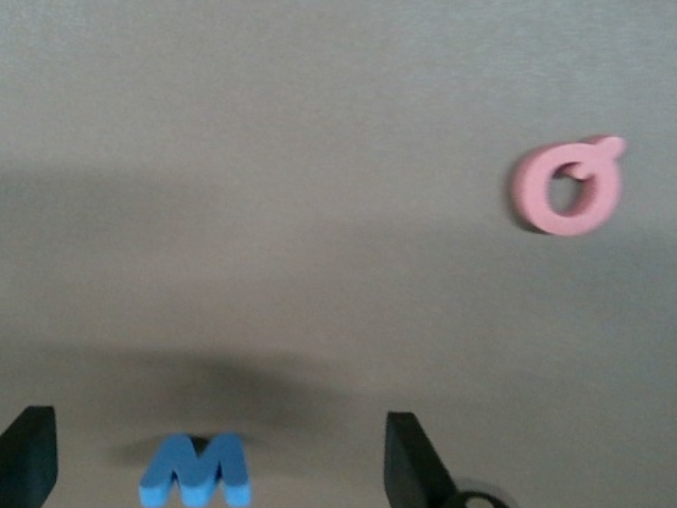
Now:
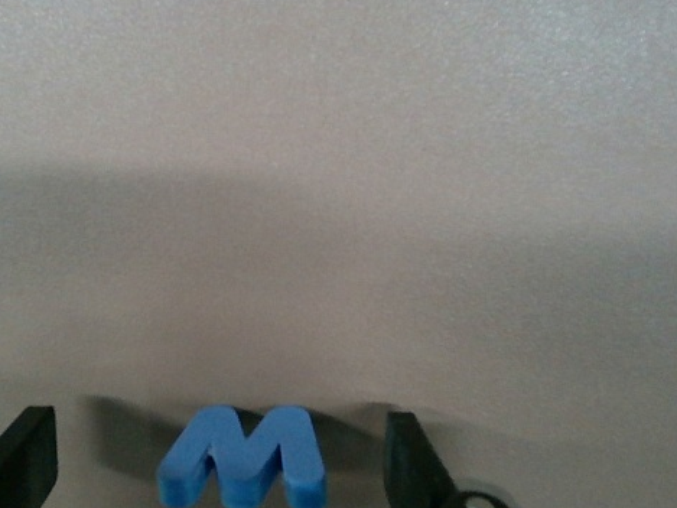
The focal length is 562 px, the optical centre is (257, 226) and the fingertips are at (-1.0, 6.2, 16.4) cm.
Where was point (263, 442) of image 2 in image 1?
[209, 461]
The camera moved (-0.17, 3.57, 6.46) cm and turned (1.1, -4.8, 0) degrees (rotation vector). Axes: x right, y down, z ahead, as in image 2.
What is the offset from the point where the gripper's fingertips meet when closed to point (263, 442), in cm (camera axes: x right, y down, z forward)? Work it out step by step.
Same point in image 1: (209, 461)
Lens distortion: small
Without the rotation = (209, 461) rotated by (-1.1, 4.8, 0) degrees = (256, 473)
Parallax in y = 473 - 442 = 31 px
Pixels from centre = 473 - 226 = 247 px
Depth = (focal length * move down - pixels from centre * move ahead) / parallax = (562 * 3.57 - 247 * 6.46) / 31 = (2006.34 - 1595.62) / 31 = 410.72 / 31 = 13.2 cm
Right of the camera = (x - centre x) * depth / focal length = (263 - 257) * 13.2 / 562 = 0.1 cm
Down from the camera = (y - centre y) * depth / focal length = (442 - 226) * 13.2 / 562 = 5.1 cm
From the fingertips = (right, down, depth) - fingertips = (0.1, 5.1, 13.2) - (-1.0, 6.2, 16.4) = (1.1, -1.1, -3.2) cm
Between the fingers? maybe
